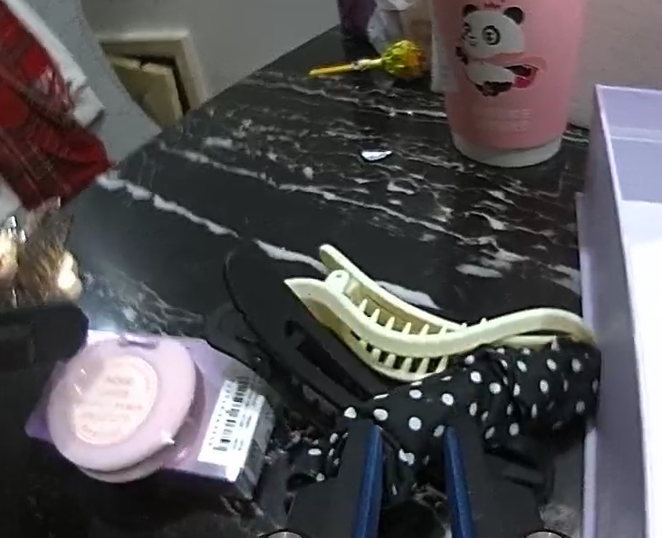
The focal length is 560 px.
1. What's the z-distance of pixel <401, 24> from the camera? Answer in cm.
approximately 34.8 cm
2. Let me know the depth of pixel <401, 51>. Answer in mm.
approximately 335 mm
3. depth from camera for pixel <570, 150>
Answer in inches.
approximately 10.3 in
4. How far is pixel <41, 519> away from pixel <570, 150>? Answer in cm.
approximately 28.8 cm
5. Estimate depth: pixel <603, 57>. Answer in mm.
approximately 245 mm
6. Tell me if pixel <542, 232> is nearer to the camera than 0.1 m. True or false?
false
